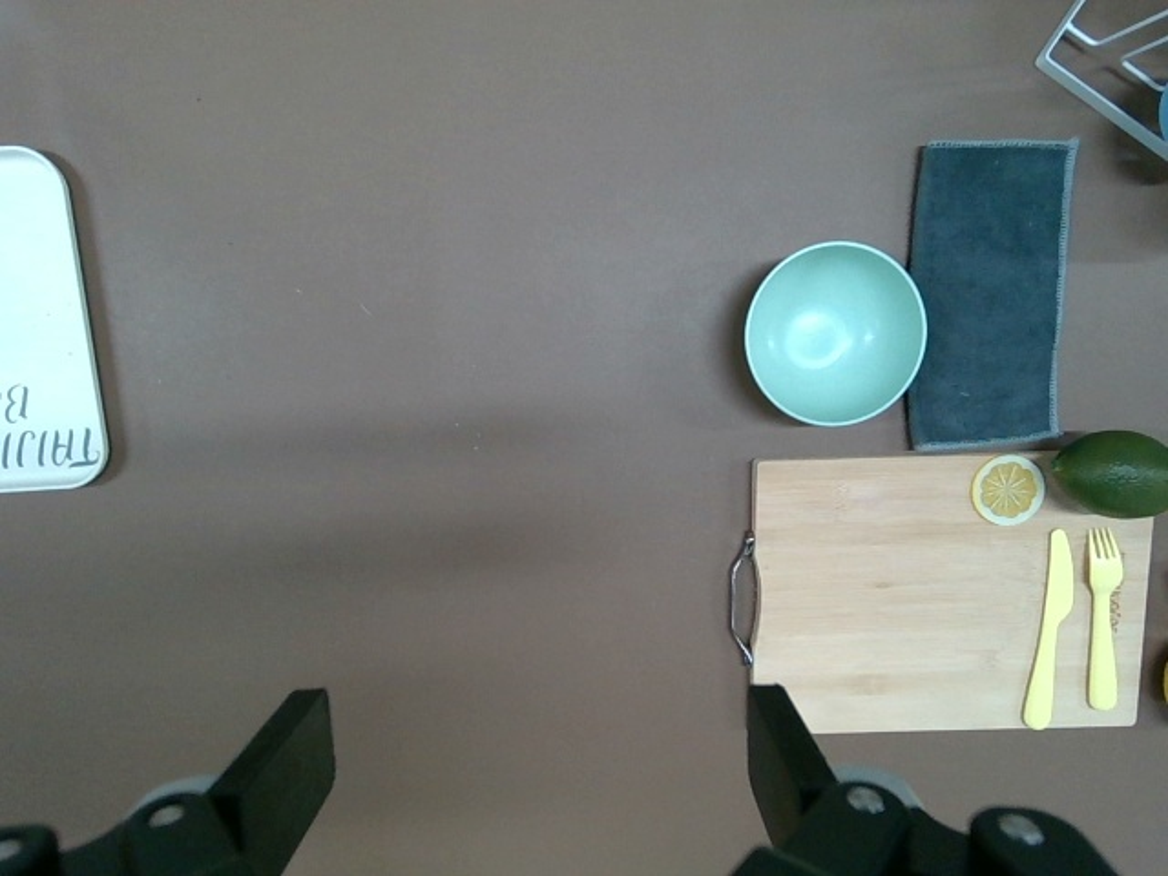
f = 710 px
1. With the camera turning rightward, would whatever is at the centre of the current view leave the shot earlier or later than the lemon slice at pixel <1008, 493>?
earlier
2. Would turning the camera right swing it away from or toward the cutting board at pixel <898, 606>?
toward
